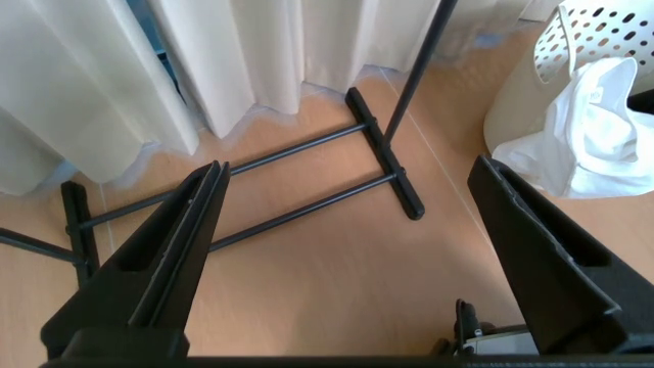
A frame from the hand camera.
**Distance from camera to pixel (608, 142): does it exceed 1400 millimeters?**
No

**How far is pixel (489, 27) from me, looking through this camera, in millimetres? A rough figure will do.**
About 1024 millimeters

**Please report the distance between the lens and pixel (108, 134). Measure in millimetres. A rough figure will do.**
About 732 millimeters

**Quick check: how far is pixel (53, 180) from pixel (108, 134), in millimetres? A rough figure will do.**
About 246 millimeters

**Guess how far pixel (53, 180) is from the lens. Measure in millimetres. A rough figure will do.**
About 829 millimeters

